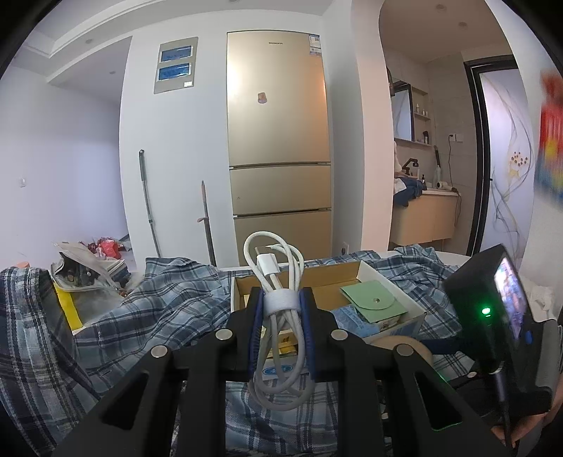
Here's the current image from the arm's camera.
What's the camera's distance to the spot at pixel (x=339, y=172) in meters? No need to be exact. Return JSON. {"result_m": 1.52}
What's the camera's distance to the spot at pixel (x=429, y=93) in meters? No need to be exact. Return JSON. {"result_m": 1.47}
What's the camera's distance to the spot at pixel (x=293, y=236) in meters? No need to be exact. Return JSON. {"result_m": 1.15}
